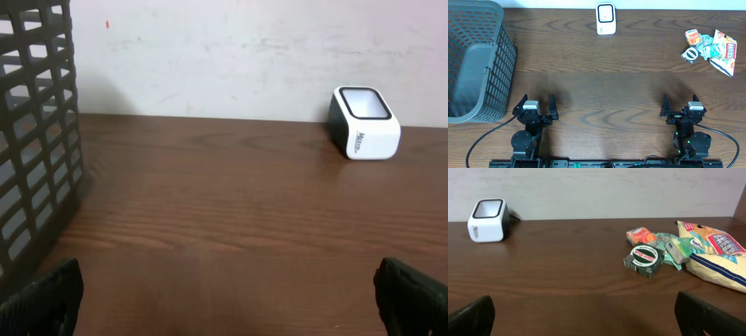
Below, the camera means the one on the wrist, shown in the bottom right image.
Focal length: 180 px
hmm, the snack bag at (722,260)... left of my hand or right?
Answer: My answer: right.
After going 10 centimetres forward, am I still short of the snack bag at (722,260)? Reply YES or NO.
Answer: YES
